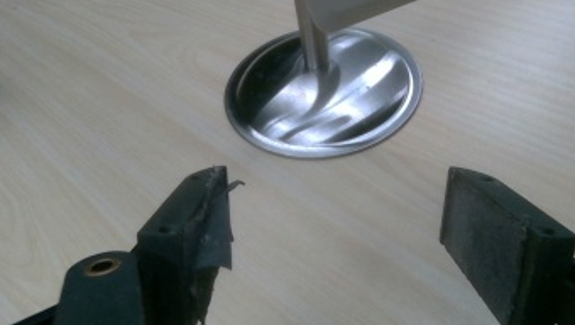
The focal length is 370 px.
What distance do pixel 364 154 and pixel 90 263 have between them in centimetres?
18.9

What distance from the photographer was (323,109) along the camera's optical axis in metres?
0.255

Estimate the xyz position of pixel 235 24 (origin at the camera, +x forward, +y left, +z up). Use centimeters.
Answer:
(34.9, 4.8, 13.0)

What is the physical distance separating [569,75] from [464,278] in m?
0.175

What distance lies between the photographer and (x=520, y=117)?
23.2cm

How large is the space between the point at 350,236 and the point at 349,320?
0.147 ft

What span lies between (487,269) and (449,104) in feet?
0.633

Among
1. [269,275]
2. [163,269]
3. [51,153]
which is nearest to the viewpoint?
[163,269]

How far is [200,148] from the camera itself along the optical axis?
0.850ft

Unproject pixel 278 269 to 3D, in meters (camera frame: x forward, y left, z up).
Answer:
(0.196, 0.005, -0.057)

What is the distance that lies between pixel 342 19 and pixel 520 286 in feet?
0.549

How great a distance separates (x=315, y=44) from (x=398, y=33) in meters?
0.097

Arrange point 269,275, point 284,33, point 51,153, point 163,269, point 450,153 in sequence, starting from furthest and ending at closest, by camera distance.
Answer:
point 284,33 > point 51,153 > point 450,153 > point 269,275 > point 163,269

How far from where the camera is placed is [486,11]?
1.001 feet

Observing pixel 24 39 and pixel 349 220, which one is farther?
pixel 24 39

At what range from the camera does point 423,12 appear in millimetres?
317

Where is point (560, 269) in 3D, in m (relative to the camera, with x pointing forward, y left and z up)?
(0.066, -0.051, -0.020)

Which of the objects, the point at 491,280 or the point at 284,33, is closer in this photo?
the point at 491,280

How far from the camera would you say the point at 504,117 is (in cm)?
23.4

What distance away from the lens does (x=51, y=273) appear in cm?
21.7

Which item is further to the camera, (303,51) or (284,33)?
(284,33)

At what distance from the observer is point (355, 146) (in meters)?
0.235

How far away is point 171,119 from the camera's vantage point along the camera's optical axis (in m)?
0.281
